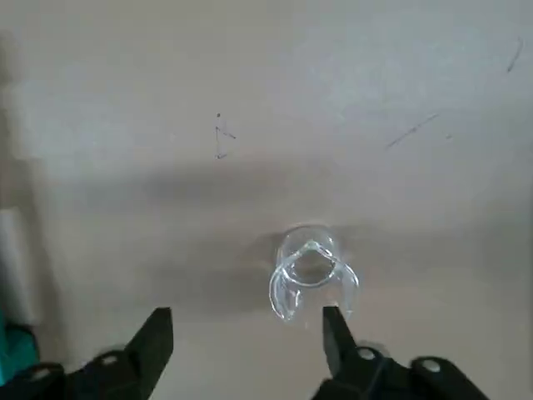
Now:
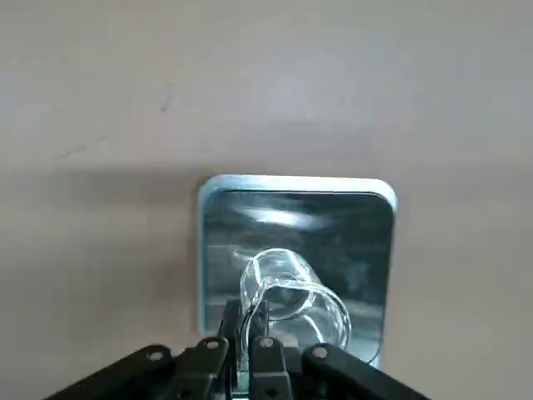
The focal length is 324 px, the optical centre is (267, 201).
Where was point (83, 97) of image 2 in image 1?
[429, 76]
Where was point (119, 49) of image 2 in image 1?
[472, 12]
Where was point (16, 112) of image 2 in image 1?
[357, 105]
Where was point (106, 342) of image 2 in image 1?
[443, 338]
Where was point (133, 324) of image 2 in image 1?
[474, 317]
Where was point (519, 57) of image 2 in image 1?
out of view
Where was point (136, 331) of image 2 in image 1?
[478, 324]
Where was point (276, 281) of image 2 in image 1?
moved
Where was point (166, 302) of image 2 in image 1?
[515, 290]
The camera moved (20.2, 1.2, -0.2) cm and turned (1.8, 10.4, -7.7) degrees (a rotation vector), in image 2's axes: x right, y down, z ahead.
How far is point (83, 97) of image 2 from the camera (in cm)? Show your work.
Match in image 1: (429, 76)
Lens distortion: small
With the camera's turn undone = (429, 76) rotated by (-1.8, -10.4, 7.7) degrees = (373, 113)
Disparity in x = 373 - 83 = 290 px
Pixels from centre = 373 - 267 = 106 px
Depth = (focal length · move right - pixels from centre · move ahead) / disparity = (324 · 20.2 - 106 · (-0.2)) / 290 = (6544.8 - (-21.2)) / 290 = 6566 / 290 = 22.6 cm
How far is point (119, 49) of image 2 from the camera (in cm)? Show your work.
Match in image 1: (472, 12)
Lens distortion: small
With the camera's turn undone = (472, 12) rotated by (-1.8, -10.4, 7.7) degrees = (415, 64)
Disparity in x = 415 - 119 = 296 px
Pixels from centre = 415 - 267 = 148 px
Depth = (focal length · move right - pixels from centre · move ahead) / disparity = (324 · 20.2 - 148 · (-0.2)) / 296 = (6544.8 - (-29.6)) / 296 = 6574.4 / 296 = 22.2 cm
